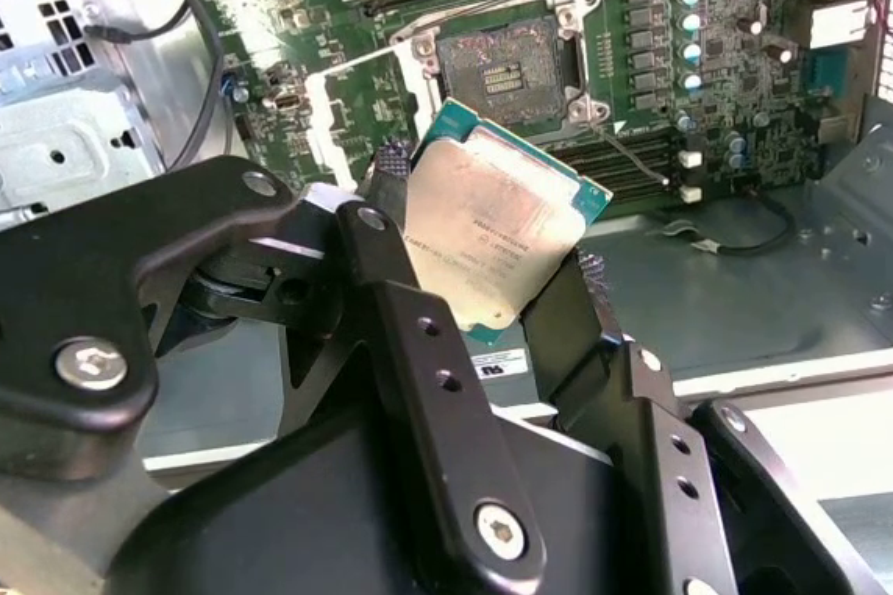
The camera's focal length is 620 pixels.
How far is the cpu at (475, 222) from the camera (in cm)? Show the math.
Real size ≈ 4.2 cm
Endpoints: (406, 181), (554, 270)
Apparent size = sqrt((554 - 406)^2 + (270 - 181)^2) = 173 px
Distance = focal length * real size / apparent size = 620 * 4.2 / 173 = 15.1 cm
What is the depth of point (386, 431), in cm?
7.6
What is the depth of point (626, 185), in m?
0.341
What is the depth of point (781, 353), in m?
0.241
